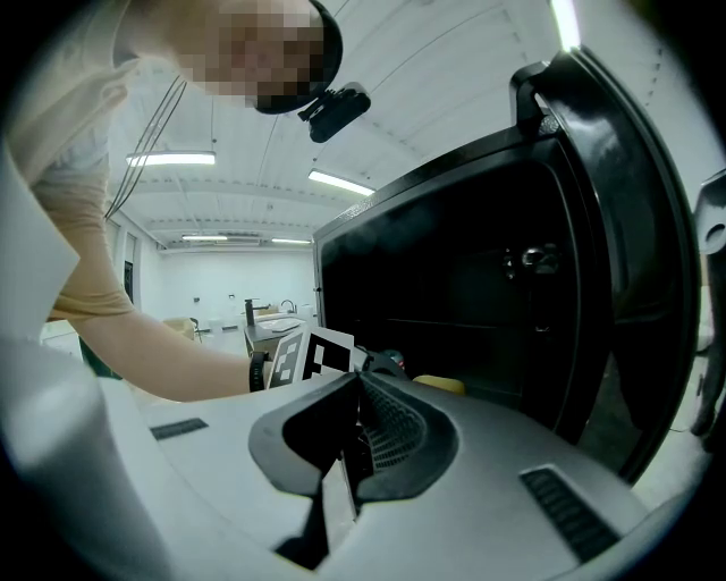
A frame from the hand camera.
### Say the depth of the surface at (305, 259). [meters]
5.329 m

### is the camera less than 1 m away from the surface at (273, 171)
no

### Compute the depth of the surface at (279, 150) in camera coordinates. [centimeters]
194.0 cm

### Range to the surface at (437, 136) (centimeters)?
188.3 cm

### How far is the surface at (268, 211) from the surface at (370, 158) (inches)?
108.6 in

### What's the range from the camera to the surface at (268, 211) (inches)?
145.8 in

